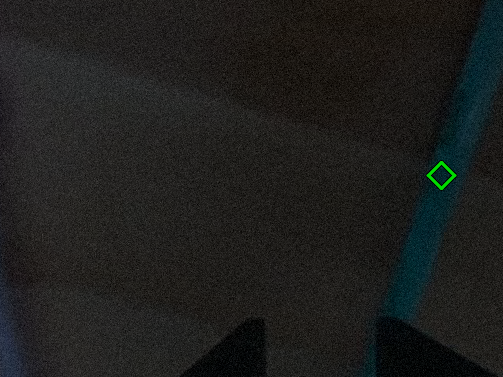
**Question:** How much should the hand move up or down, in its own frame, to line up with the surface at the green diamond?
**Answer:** 3.3 cm up.

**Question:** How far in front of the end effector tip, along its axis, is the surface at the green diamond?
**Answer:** 1.3 cm.

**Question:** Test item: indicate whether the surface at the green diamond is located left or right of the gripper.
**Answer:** Right.

